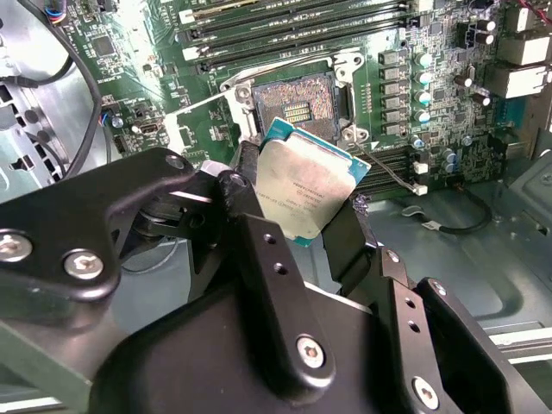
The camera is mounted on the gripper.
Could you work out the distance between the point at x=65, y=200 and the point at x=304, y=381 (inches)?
Roughly 2.4 in
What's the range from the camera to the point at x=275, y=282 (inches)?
Roughly 2.9 in
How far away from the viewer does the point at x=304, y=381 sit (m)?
Roughly 0.057 m
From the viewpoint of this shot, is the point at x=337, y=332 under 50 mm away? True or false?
False
